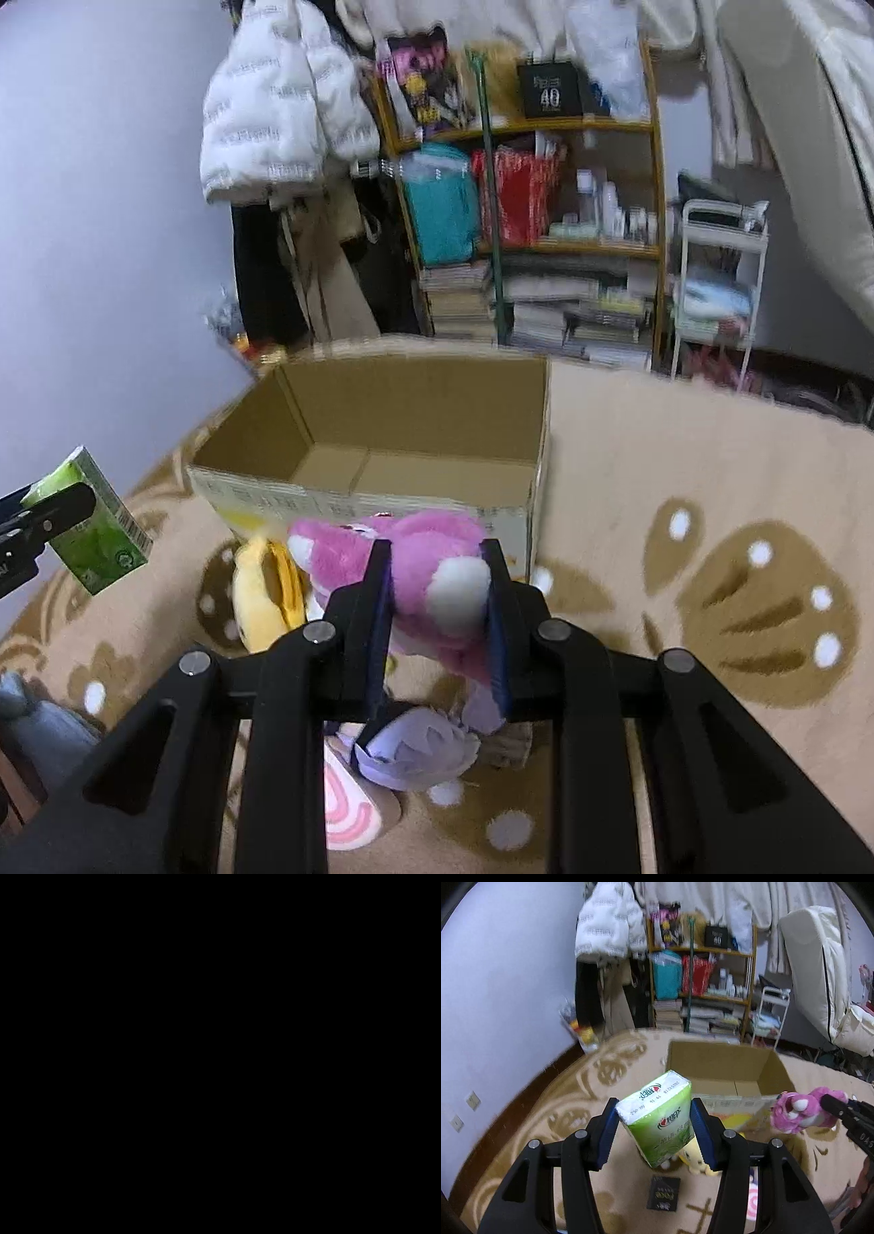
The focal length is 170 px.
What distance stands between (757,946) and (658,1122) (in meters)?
1.422

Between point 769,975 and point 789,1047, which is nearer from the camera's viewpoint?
point 769,975

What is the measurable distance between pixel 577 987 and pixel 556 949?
0.376 meters

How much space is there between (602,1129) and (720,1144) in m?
0.060

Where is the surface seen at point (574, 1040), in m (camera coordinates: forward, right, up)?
(1.244, -0.651, 0.151)

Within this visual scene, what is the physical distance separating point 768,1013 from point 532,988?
1.569 meters

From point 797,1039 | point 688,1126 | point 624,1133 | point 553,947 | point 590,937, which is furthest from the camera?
point 797,1039

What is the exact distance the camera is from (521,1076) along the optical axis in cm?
84.5

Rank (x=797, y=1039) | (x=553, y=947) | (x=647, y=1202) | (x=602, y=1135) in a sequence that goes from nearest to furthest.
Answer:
(x=602, y=1135), (x=647, y=1202), (x=553, y=947), (x=797, y=1039)

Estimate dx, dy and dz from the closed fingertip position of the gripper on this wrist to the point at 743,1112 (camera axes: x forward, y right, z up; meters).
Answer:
(0.106, 0.146, -0.053)

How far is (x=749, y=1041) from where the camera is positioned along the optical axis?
3.466 ft

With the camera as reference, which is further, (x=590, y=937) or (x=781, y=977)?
(x=781, y=977)

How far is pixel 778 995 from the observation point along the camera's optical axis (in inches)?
28.61

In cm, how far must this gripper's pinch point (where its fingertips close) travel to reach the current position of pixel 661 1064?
33.6

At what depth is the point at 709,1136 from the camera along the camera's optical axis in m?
0.075

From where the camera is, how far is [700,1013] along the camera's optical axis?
1112 mm

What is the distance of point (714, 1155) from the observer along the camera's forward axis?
0.207 feet

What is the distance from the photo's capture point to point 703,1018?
113.9 centimetres

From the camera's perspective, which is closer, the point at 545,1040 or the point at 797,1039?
the point at 545,1040

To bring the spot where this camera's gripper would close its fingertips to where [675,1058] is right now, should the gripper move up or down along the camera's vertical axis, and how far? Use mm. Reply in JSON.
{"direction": "up", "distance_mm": 36}

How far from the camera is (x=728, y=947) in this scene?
82.1 centimetres

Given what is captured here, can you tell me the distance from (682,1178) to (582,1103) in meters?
0.279

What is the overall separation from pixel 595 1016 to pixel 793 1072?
1121mm

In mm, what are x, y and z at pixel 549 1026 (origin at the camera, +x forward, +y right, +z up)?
(980, -737, 229)

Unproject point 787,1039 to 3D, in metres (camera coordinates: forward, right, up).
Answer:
(1.177, 1.222, 0.181)

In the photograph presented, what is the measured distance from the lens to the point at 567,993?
3.383 ft

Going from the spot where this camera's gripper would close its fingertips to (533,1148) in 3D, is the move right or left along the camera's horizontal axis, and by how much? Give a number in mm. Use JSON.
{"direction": "left", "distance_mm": 59}
